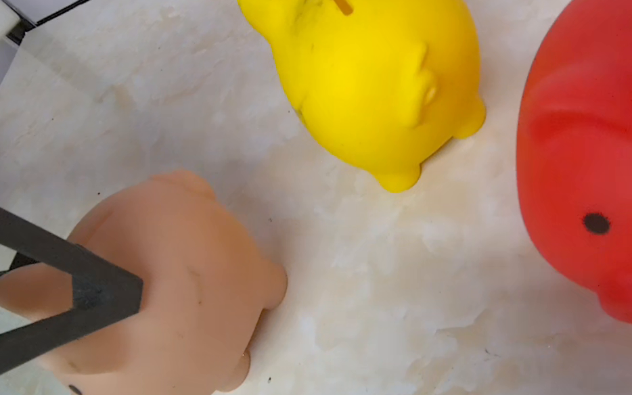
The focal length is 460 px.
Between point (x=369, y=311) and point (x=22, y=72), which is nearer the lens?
point (x=369, y=311)
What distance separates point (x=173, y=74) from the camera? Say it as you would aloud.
four hundred seventy-nine millimetres
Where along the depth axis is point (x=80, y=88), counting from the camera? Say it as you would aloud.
five hundred seventy-eight millimetres
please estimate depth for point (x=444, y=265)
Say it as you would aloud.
two hundred thirty-six millimetres
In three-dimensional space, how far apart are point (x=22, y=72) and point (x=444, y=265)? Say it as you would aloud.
six hundred ninety-four millimetres
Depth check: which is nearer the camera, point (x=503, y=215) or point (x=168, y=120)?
point (x=503, y=215)
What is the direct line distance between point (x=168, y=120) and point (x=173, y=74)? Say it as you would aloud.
fifty-six millimetres
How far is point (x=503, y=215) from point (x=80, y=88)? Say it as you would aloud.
five hundred twenty-one millimetres
